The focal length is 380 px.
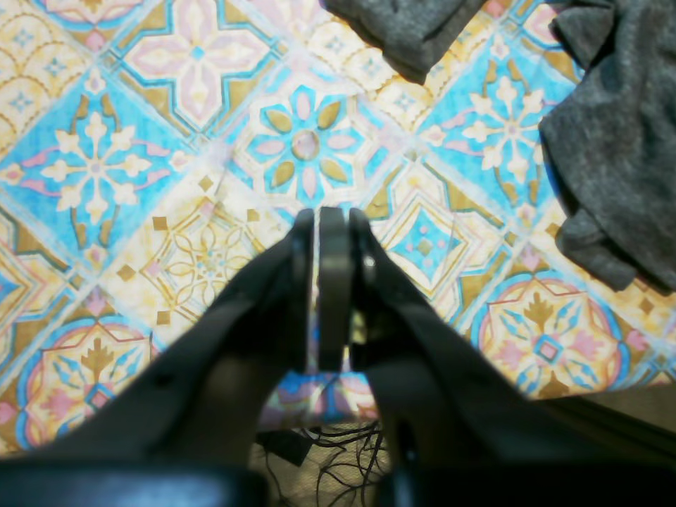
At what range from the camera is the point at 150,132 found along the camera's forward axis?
22.6 cm

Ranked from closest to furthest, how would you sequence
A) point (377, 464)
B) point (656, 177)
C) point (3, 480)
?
point (3, 480) < point (656, 177) < point (377, 464)

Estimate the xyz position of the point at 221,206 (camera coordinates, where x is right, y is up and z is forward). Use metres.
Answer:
(-0.068, 0.027, 0.221)

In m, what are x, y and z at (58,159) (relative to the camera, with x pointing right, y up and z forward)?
(-0.166, 0.056, 0.223)

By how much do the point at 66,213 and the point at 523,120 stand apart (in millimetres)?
279

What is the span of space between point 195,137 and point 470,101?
0.17 meters

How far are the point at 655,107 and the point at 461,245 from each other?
126 mm

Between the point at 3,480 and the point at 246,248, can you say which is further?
the point at 246,248

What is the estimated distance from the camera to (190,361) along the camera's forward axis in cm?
6.4

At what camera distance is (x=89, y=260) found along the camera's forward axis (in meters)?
0.21

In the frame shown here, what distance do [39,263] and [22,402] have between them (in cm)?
7.7

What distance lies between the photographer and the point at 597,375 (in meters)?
0.22

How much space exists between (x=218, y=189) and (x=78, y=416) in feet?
0.48

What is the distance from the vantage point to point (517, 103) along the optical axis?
0.783 ft

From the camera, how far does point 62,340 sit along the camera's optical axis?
0.21m

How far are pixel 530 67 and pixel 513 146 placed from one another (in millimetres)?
54

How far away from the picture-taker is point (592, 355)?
0.715 feet

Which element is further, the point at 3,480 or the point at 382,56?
the point at 382,56

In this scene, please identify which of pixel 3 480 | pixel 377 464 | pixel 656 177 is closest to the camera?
pixel 3 480

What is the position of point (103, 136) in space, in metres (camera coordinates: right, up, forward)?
(-0.140, 0.070, 0.226)

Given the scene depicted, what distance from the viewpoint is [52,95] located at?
0.23 metres

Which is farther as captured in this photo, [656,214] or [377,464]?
[377,464]

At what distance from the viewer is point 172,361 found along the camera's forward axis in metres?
0.06
